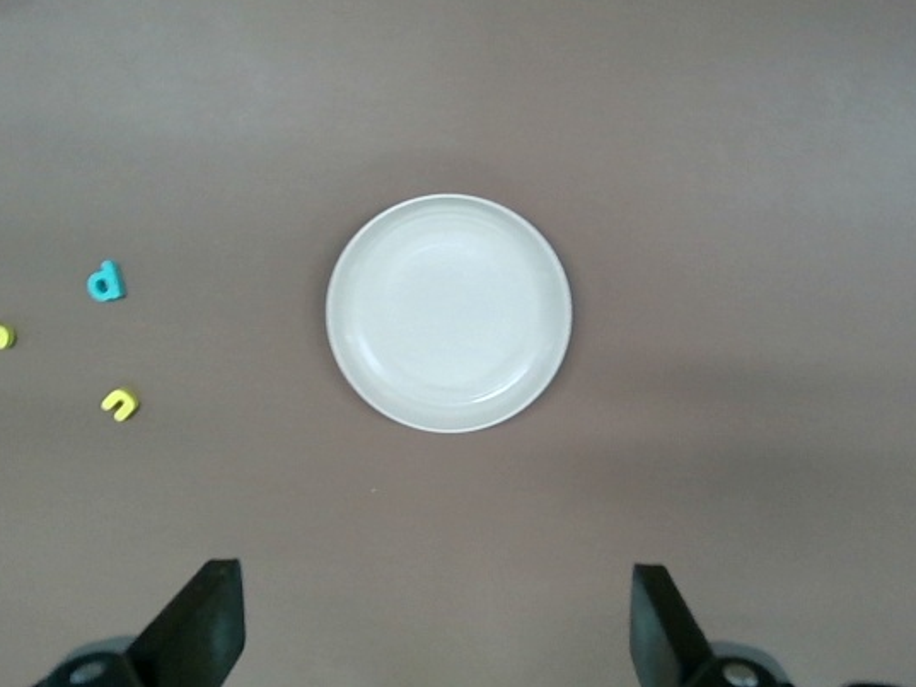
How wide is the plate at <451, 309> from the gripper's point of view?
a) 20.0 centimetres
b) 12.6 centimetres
a
